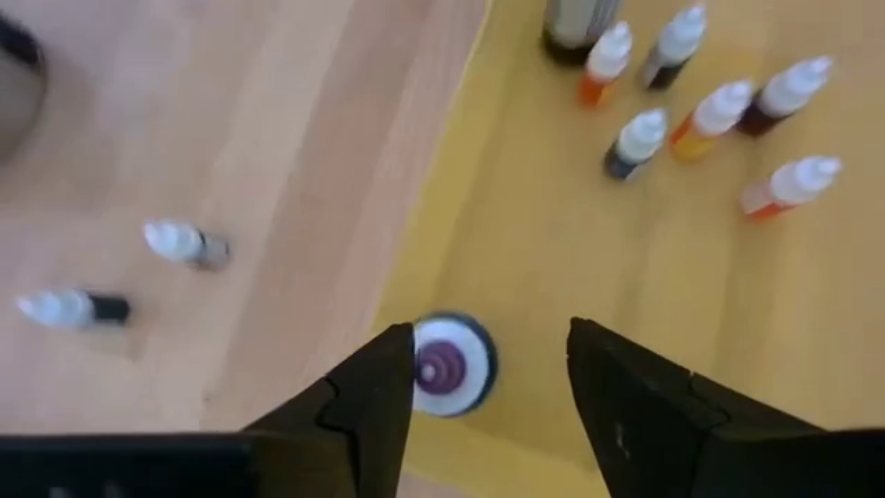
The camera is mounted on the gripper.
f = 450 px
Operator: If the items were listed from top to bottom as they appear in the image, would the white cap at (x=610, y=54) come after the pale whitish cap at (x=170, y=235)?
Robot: no
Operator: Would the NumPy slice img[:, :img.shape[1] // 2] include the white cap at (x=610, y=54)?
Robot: no
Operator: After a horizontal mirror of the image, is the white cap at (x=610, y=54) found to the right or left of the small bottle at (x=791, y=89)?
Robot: right
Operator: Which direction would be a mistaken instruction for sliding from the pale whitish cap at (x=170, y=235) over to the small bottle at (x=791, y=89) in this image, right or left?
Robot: left
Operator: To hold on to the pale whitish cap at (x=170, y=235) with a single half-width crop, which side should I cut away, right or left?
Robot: right
